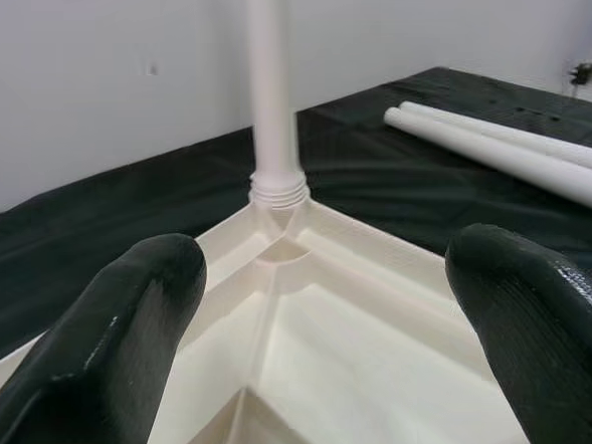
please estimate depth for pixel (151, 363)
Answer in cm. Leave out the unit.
7.3
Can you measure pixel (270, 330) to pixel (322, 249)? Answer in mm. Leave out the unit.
94
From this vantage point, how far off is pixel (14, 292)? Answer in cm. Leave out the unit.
34.0
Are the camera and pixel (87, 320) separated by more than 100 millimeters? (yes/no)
no
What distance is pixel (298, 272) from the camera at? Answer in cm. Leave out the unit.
35.1
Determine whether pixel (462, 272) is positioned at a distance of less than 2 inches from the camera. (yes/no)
no
